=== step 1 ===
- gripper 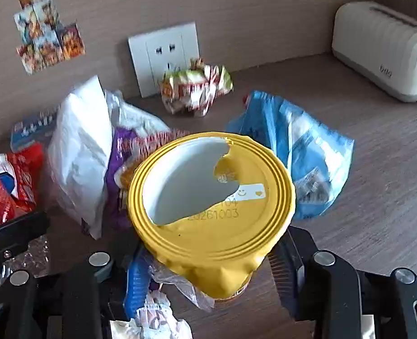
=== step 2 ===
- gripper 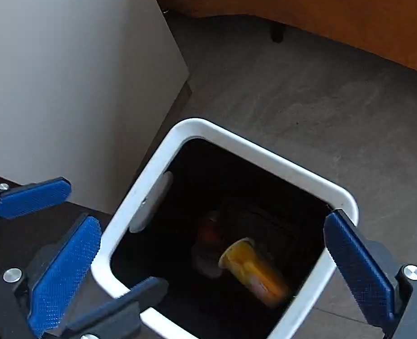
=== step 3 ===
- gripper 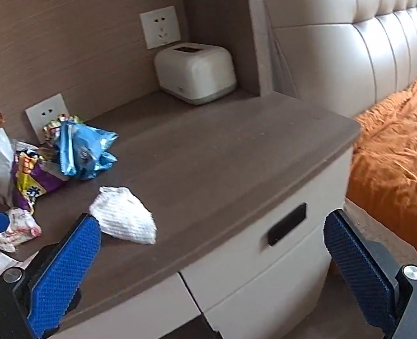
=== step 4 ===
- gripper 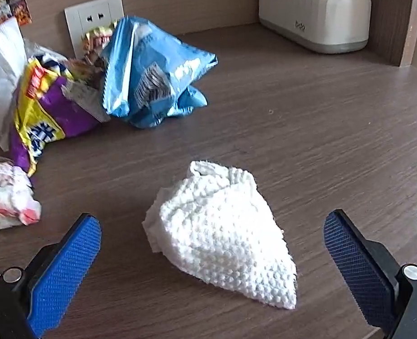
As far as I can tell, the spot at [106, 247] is 147 mm from the camera.
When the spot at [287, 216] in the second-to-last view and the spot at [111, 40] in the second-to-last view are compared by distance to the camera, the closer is the spot at [287, 216] in the second-to-last view.
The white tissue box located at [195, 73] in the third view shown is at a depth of 472 mm.
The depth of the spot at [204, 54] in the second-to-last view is 472 mm.
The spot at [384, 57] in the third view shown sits 732 mm from the camera.
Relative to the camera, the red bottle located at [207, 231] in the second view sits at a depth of 481 mm.
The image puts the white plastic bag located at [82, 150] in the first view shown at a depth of 180 mm.
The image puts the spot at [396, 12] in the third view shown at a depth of 796 mm.
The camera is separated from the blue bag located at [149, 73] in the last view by 174 mm.
